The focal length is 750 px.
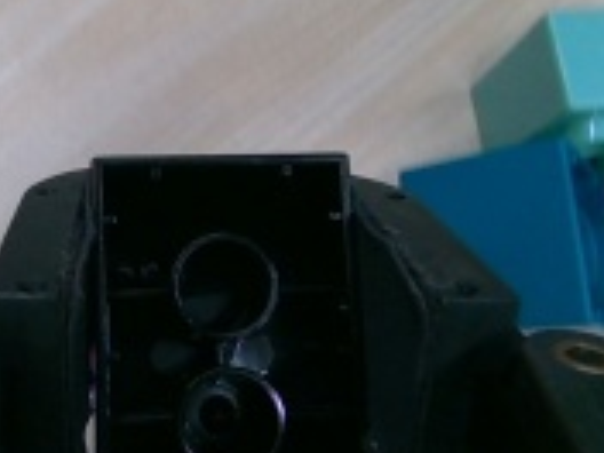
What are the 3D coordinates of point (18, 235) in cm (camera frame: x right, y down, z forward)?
(-3.4, 0.1, 8.5)

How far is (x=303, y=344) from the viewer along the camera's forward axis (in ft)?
0.32

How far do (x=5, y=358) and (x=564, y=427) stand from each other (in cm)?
5.2

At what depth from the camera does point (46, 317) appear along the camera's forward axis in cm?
7.3

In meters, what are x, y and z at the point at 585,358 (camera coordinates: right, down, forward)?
(0.026, 0.013, 0.079)

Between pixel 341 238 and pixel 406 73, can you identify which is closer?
pixel 341 238

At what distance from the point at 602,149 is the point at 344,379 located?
7.3 centimetres

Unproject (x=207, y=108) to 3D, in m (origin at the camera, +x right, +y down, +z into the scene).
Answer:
(-0.020, -0.025, 0.157)

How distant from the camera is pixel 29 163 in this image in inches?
5.76

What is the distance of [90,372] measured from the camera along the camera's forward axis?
0.09 m

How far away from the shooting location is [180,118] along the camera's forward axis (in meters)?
0.15

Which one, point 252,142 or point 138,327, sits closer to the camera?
point 138,327

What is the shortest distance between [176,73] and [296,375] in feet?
0.28

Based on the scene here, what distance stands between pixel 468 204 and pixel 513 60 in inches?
1.27

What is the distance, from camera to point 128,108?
0.503ft

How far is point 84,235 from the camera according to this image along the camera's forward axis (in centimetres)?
9.0

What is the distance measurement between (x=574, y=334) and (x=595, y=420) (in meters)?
0.01

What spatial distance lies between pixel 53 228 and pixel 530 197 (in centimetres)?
8.4

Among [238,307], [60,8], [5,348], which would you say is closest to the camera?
[5,348]

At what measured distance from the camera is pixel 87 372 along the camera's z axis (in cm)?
8.6

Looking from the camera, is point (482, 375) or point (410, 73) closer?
point (482, 375)

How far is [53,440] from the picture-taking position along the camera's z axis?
0.247 feet

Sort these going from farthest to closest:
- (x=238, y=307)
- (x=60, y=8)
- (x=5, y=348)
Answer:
(x=60, y=8)
(x=238, y=307)
(x=5, y=348)
